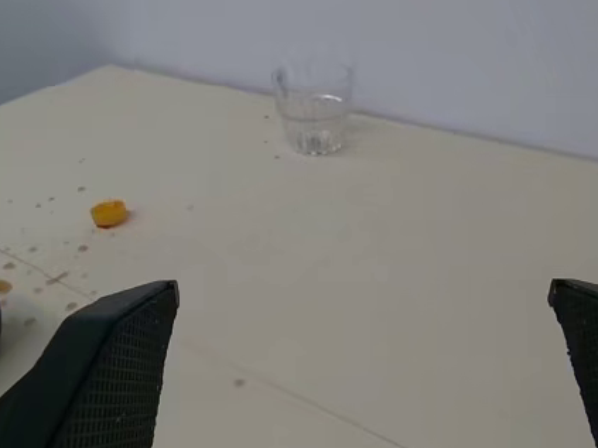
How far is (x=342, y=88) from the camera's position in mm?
582

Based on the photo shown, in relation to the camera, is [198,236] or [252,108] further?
[252,108]

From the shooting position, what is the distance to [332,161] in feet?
1.876

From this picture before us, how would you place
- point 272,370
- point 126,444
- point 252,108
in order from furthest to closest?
point 252,108 > point 272,370 > point 126,444

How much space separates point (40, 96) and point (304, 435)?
636 millimetres

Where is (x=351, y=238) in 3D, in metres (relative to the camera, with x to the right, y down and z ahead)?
(0.043, 0.012, 0.462)

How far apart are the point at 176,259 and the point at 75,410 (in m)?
0.392

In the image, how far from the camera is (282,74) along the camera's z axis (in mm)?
614

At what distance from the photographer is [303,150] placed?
588 mm

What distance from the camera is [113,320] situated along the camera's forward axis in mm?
77

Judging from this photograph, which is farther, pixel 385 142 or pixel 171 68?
pixel 171 68

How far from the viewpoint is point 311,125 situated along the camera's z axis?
22.54 inches

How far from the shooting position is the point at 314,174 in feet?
1.810

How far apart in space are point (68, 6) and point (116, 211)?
0.508m

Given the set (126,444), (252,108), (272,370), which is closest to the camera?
(126,444)

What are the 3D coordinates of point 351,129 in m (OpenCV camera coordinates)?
(0.058, -0.106, 0.628)

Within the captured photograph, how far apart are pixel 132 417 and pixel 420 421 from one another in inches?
10.38

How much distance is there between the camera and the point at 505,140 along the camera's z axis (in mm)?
601

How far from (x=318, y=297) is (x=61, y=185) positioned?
0.302 metres

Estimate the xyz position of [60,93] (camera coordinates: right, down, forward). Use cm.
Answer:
(-32.2, -17.5, 75.7)

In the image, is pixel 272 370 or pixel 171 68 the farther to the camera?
pixel 171 68

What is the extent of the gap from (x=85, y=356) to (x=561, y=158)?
57.1 centimetres

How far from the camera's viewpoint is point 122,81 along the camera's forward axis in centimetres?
79.1
